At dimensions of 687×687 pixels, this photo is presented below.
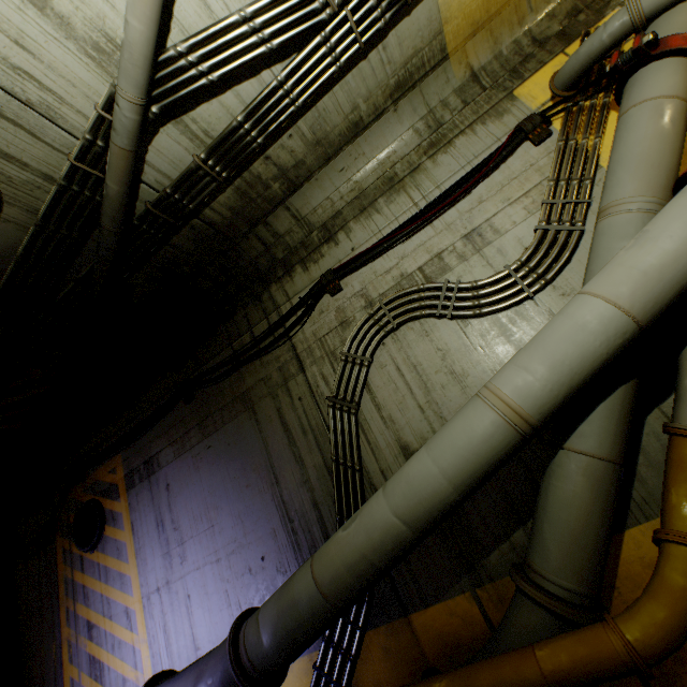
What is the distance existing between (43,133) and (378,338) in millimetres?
3947

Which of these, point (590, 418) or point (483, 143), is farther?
point (483, 143)

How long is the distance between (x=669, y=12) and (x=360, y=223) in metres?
3.42

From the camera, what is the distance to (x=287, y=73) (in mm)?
3611

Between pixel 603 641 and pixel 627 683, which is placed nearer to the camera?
pixel 603 641

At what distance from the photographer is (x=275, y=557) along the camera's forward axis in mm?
4297

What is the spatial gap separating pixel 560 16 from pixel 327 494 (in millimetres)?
6459

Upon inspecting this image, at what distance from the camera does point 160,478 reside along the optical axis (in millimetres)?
5512

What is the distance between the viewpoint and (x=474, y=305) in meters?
3.82

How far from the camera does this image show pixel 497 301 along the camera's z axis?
12.2ft

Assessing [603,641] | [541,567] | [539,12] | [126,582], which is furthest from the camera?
[126,582]

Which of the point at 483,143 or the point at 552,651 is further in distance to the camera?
the point at 483,143

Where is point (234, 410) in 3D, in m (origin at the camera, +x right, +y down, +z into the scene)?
(-1.63, 1.00, 5.13)

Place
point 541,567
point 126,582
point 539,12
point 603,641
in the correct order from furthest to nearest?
1. point 126,582
2. point 539,12
3. point 541,567
4. point 603,641

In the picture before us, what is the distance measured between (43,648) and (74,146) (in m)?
7.95

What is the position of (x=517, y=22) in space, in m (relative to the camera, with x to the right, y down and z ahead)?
(2.15, -3.96, 4.23)

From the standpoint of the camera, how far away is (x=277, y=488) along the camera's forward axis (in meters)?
4.50

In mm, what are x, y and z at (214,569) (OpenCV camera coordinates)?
(-1756, 3068, 4664)

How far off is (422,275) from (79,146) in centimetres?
383

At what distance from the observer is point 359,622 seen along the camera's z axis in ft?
11.9

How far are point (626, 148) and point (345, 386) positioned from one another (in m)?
3.54

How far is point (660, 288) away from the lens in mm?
2203

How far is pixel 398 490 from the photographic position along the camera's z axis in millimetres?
2652
